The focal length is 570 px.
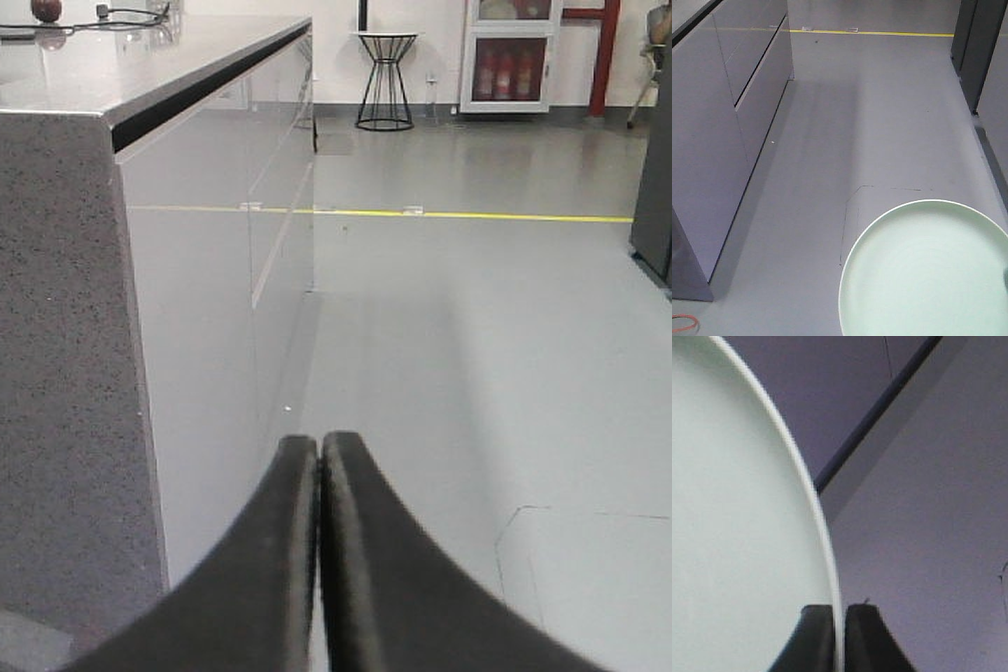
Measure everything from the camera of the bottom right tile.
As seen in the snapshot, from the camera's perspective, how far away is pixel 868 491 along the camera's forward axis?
146.6cm

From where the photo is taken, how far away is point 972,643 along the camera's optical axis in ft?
3.742

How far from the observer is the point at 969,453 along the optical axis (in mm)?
1490

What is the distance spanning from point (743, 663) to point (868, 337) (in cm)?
132.4

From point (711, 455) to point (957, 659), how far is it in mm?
1044

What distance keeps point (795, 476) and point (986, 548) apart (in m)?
1.183

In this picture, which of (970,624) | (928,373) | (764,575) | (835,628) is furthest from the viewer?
(928,373)

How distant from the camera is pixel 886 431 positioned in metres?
1.601

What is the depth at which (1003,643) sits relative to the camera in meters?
1.130

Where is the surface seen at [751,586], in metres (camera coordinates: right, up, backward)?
(-0.024, -0.023, -0.159)

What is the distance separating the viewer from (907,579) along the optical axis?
1268 mm

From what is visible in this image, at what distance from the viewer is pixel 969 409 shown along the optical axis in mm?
1600

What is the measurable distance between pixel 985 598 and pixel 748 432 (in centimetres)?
111.1

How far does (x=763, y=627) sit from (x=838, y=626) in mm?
55

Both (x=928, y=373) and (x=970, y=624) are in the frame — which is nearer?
(x=970, y=624)

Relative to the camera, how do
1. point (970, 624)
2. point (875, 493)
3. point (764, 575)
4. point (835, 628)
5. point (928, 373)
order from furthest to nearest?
point (928, 373), point (875, 493), point (970, 624), point (764, 575), point (835, 628)

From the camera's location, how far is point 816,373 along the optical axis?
4.127ft

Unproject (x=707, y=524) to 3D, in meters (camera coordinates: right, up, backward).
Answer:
(-0.038, -0.006, -0.165)

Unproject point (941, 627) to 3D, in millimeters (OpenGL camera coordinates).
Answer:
(207, -252, -1177)

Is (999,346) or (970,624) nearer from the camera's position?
(970,624)

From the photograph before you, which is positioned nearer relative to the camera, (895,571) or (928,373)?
(895,571)

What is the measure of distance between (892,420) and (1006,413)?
30.9cm

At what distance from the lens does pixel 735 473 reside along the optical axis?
16.5cm
